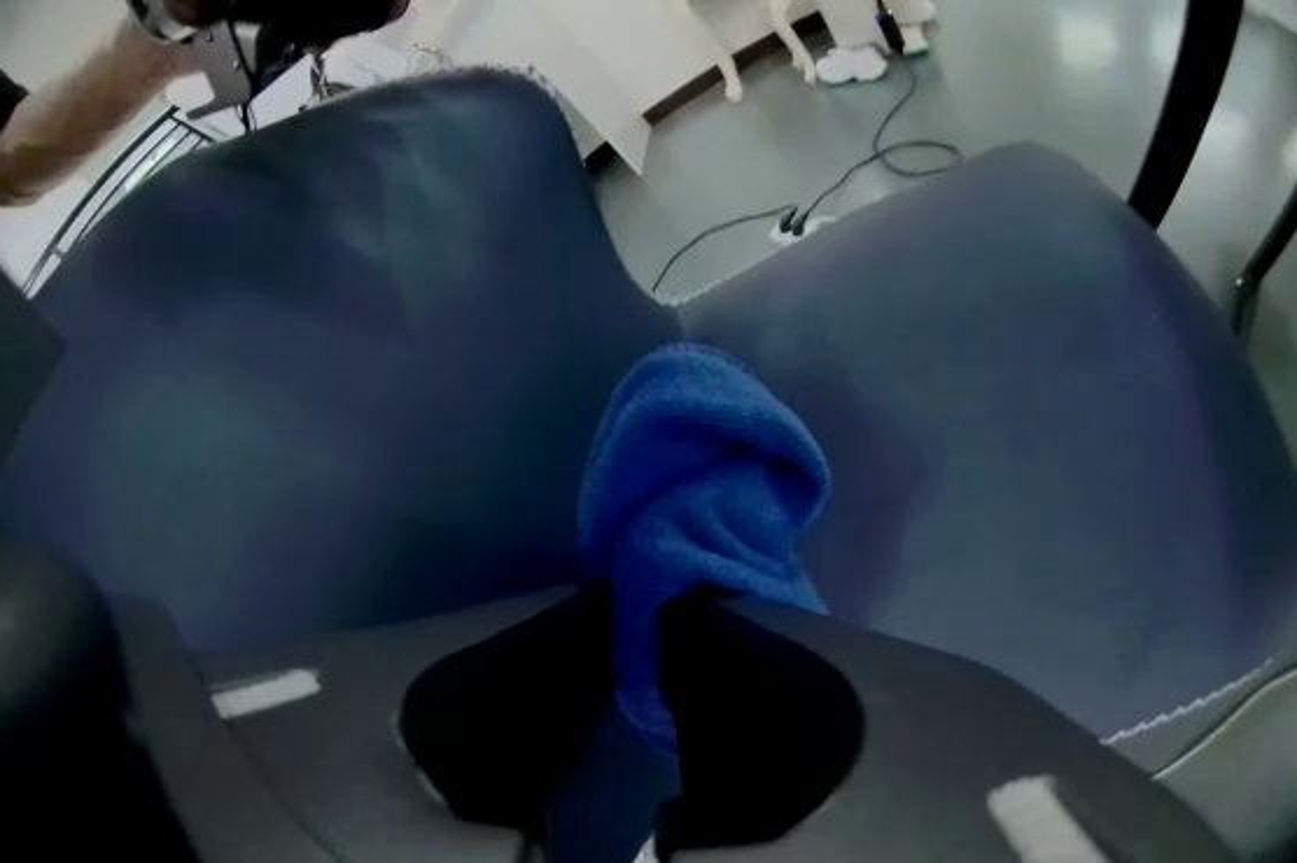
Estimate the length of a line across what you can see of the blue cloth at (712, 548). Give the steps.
Actual size: about 5.3 cm
Edges: (579, 541), (796, 553)
Size in the image = sqrt((796 - 579)^2 + (553 - 541)^2) = 217 px
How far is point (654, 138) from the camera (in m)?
1.78
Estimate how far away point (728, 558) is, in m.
0.07
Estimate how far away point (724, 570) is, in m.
0.07
